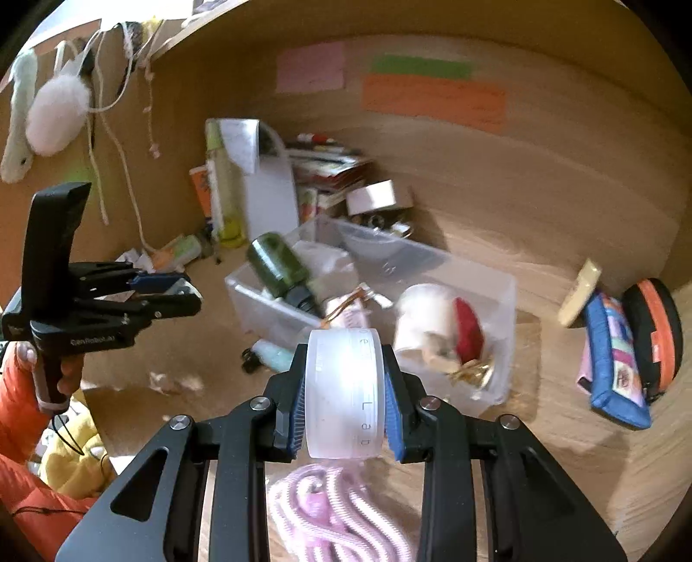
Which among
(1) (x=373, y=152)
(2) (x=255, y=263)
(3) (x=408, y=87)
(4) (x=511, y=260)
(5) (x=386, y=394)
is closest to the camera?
(5) (x=386, y=394)

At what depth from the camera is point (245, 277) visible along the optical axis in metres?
0.255

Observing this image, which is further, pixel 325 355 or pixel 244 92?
pixel 244 92

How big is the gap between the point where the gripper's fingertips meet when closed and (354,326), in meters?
0.091

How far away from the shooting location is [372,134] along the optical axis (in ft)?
1.175

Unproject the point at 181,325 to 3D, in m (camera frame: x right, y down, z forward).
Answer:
(-0.205, 0.049, 0.295)

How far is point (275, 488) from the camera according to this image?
0.484 feet

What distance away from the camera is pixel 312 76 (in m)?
0.342

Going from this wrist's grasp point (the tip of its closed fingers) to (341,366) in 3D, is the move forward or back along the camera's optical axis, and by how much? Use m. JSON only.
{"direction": "back", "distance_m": 0.033}

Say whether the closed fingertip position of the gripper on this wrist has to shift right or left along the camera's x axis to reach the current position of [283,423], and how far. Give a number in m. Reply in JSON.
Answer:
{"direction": "left", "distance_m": 0.018}

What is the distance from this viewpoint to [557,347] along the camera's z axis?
10.15 inches

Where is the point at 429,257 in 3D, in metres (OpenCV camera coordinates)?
(0.101, -0.034, 0.295)

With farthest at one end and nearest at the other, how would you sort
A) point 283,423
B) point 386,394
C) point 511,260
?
point 511,260 → point 386,394 → point 283,423

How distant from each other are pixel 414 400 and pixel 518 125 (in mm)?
348

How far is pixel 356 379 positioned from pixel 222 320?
260mm

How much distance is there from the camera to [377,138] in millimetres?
358

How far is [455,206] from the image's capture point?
35.1 centimetres

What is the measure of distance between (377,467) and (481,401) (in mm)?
97

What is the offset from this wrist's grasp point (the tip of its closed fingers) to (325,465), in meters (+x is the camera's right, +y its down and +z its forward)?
(-0.013, 0.097, 0.038)

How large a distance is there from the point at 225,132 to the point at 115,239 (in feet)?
0.818

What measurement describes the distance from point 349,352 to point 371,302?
14.9 centimetres

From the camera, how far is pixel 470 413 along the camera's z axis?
172mm

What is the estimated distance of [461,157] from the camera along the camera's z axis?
0.307m

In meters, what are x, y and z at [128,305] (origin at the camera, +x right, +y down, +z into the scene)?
(-0.148, 0.013, 0.143)

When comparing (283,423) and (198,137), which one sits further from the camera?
(198,137)

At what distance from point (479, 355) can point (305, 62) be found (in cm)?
49.0

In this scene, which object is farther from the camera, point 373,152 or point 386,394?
point 373,152
